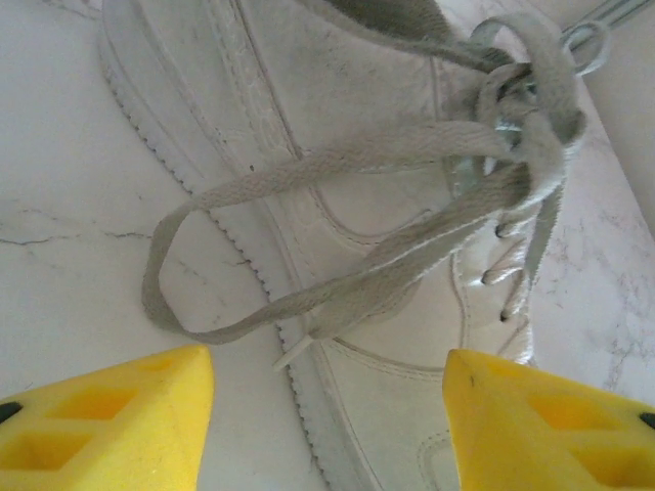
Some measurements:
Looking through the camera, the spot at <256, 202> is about twelve centimetres away.
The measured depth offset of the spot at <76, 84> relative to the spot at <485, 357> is five centimetres.
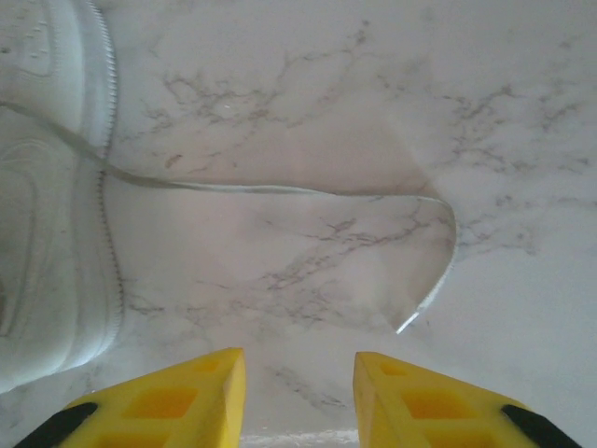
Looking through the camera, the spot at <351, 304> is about twenty-three centimetres away.
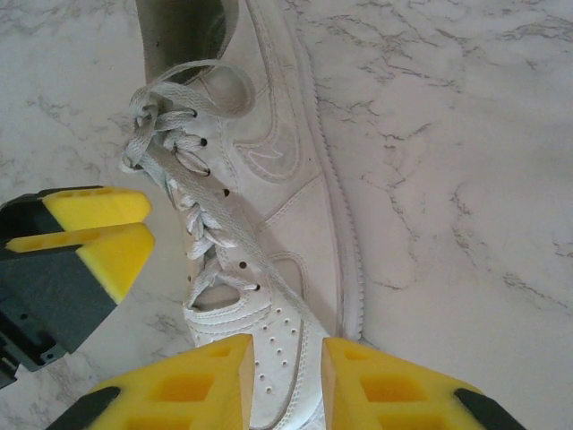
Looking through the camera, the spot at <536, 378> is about eighteen centimetres away.
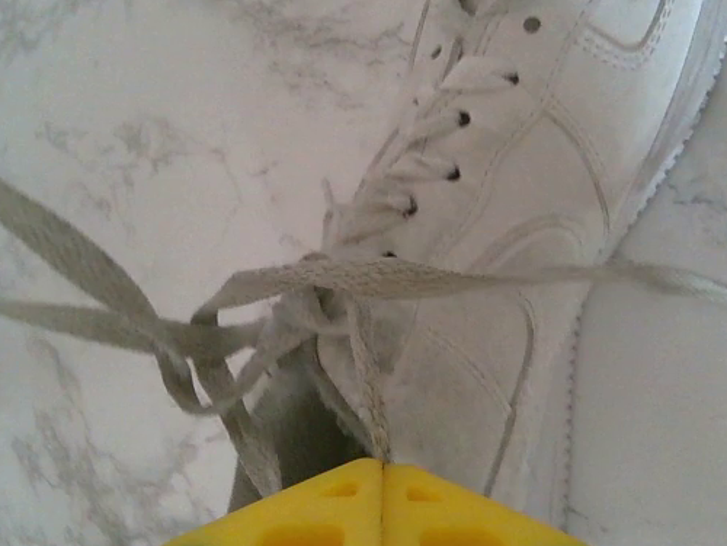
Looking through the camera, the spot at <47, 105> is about forty-eight centimetres away.
